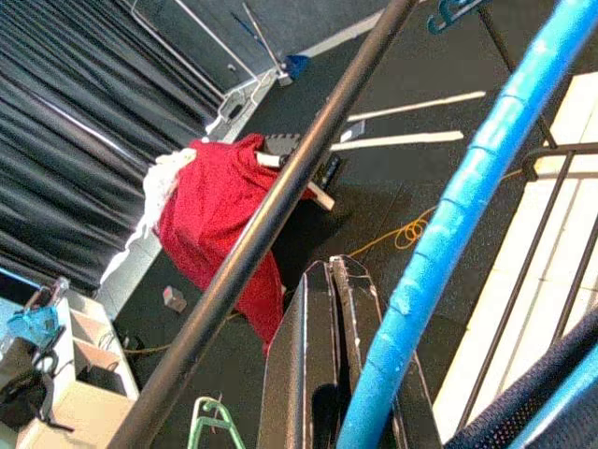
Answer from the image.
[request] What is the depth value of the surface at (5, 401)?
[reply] 136.0 centimetres
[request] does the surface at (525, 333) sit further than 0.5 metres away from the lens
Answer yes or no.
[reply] yes
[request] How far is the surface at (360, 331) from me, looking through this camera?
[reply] 6.8 centimetres
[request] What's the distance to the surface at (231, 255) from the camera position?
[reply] 19.9 centimetres
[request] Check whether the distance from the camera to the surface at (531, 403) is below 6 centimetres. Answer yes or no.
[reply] no
